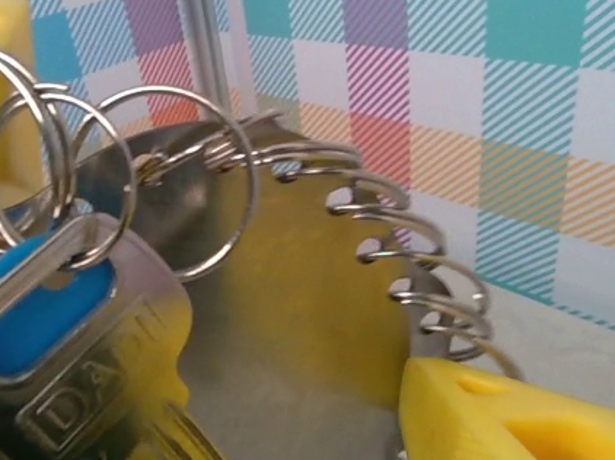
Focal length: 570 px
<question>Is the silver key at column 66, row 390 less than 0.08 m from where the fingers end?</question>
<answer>yes</answer>
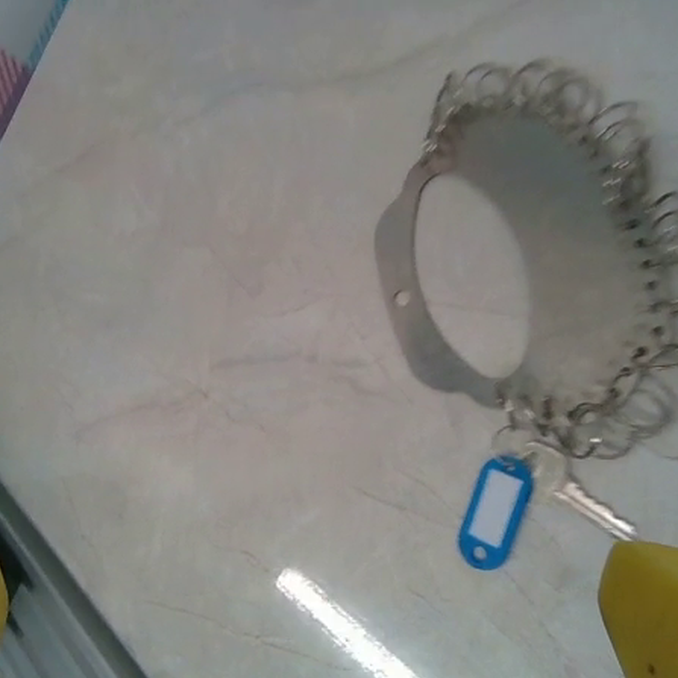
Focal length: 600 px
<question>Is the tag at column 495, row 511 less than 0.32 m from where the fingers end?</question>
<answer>yes</answer>
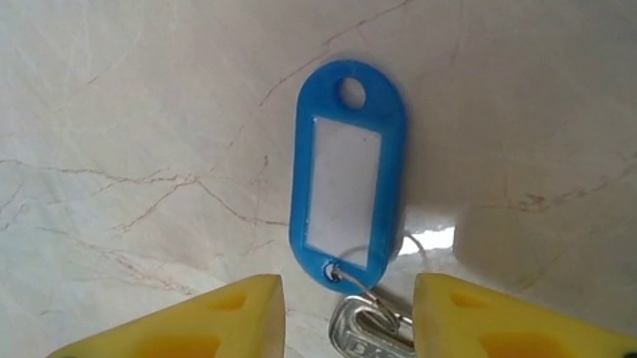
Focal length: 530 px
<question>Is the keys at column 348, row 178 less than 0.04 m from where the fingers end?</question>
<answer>yes</answer>
